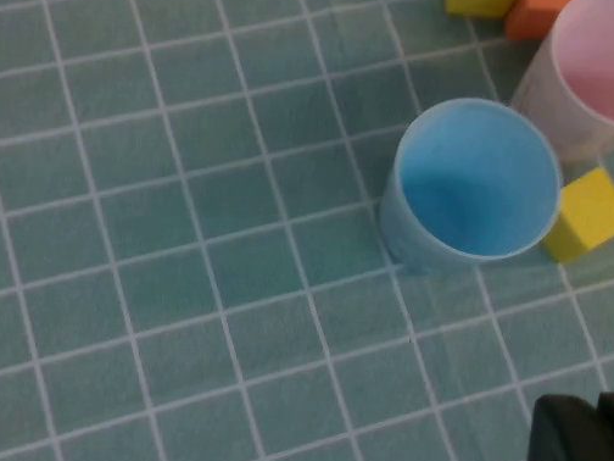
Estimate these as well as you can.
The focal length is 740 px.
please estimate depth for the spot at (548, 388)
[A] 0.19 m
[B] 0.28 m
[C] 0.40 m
[C]
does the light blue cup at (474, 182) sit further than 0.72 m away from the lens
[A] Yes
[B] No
[B]
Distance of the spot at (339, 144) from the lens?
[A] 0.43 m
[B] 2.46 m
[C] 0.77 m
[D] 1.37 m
[A]
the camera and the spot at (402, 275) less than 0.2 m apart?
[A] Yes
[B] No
[B]
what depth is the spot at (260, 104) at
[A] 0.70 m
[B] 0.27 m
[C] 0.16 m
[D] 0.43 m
[D]
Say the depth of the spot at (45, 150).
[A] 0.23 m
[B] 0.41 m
[B]
